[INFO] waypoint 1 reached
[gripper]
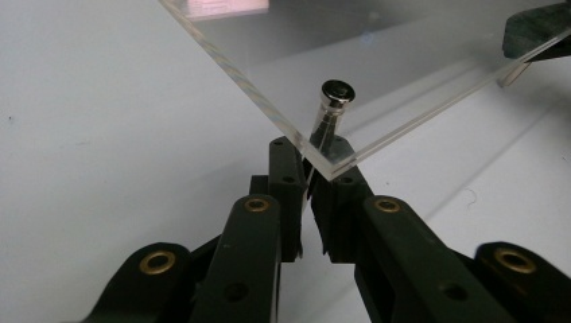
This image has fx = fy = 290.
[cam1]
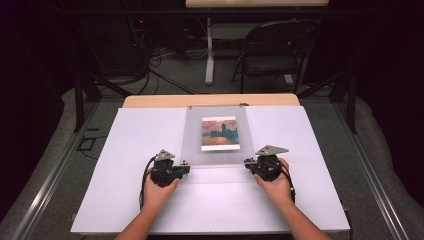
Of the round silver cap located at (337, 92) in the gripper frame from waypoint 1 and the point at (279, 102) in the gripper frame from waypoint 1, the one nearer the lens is the round silver cap located at (337, 92) in the gripper frame from waypoint 1.
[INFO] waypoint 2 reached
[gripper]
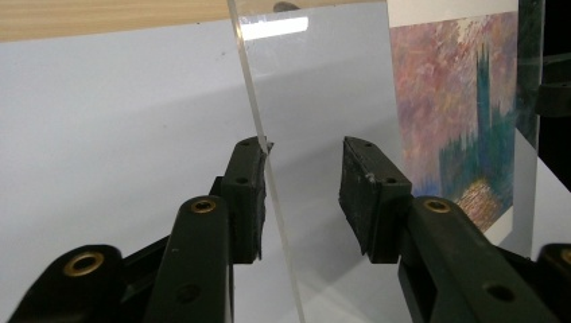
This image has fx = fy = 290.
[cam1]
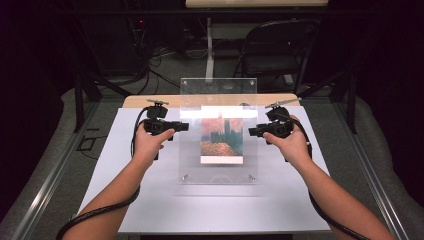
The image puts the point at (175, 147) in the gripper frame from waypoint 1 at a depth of 12.5 cm.
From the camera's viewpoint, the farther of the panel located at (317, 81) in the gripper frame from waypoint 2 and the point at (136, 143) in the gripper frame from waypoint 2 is the point at (136, 143) in the gripper frame from waypoint 2.
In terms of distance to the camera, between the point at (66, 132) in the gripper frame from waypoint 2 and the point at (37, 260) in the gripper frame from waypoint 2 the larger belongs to the point at (66, 132) in the gripper frame from waypoint 2.
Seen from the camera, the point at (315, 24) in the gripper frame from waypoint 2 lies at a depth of 11.5 cm.
